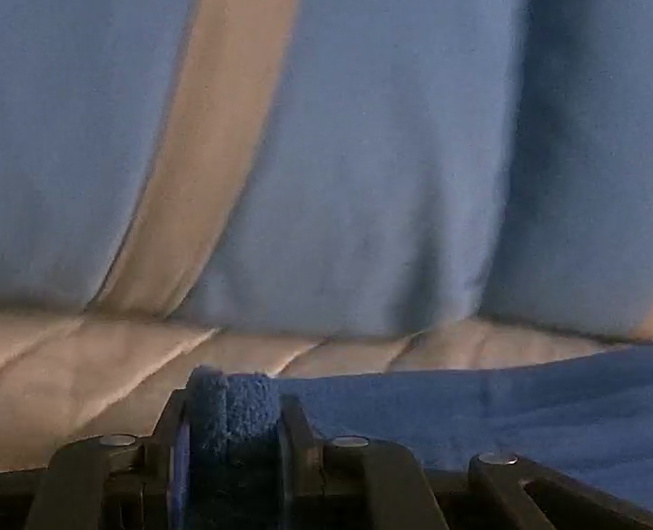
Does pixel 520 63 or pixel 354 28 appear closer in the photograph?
pixel 354 28

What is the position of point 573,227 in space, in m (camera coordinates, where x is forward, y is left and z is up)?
(0.388, -0.149, 0.022)

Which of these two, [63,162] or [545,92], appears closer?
[63,162]

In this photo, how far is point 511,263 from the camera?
1.282 feet

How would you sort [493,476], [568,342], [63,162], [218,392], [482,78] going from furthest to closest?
[568,342], [482,78], [63,162], [218,392], [493,476]

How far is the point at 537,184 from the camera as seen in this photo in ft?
1.224

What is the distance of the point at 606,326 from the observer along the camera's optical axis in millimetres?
440

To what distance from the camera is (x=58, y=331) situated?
0.888ft

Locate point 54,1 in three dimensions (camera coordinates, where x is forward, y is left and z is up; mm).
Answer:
(202, 89, 89)

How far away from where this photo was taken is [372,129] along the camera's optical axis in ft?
0.952

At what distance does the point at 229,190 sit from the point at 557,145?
0.657 feet

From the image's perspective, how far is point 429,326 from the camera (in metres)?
0.365

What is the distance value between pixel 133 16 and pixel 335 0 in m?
0.086

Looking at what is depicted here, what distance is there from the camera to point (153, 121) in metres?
0.238

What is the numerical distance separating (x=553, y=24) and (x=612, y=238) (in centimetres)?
13.7

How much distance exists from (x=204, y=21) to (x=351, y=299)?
153mm

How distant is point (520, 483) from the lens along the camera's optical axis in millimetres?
95

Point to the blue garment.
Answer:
[595,432]
